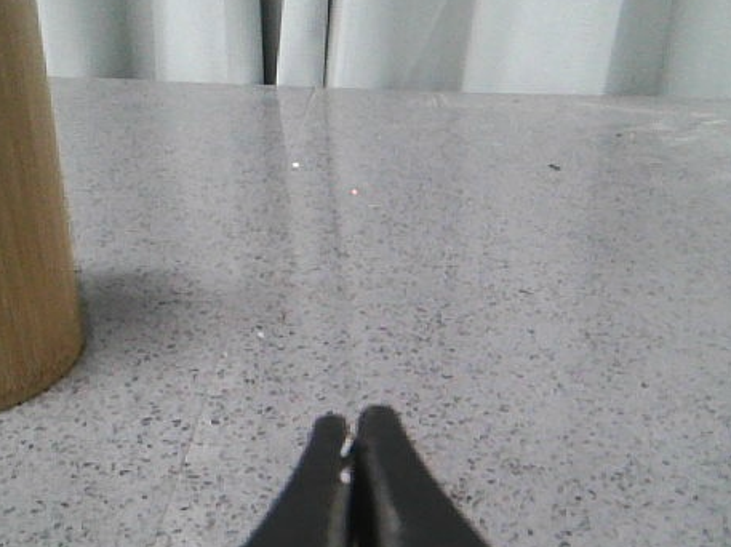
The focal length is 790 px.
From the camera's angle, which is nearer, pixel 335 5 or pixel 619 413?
pixel 619 413

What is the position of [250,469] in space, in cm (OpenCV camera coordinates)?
(-3.4, 5.8, 23.6)

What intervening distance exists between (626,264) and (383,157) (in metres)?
0.186

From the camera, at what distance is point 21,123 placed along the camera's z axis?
9.16 inches

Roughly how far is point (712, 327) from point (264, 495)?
0.645 ft

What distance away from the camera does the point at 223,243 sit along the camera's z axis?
0.378 meters

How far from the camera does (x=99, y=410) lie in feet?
0.848

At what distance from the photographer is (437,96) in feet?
2.102

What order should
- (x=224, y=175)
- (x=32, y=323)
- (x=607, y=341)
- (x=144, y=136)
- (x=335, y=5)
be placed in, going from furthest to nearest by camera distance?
(x=335, y=5), (x=144, y=136), (x=224, y=175), (x=607, y=341), (x=32, y=323)

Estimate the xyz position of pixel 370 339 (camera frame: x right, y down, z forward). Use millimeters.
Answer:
(2, 26, 304)

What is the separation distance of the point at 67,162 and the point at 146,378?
248mm

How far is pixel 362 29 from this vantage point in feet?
2.098

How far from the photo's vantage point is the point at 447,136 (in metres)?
0.544

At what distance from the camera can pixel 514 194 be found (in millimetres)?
451

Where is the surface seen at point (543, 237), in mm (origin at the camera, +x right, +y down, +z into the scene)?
(89, -18, 396)

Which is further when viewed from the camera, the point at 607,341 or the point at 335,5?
the point at 335,5

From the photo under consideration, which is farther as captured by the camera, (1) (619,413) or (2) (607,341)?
(2) (607,341)

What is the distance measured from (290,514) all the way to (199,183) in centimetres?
38.5

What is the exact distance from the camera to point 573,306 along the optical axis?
1.095 feet

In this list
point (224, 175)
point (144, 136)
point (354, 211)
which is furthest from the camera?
point (144, 136)

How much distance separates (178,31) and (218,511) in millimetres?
524

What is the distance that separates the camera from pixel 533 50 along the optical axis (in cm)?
66.0

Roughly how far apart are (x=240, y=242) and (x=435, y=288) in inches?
3.98
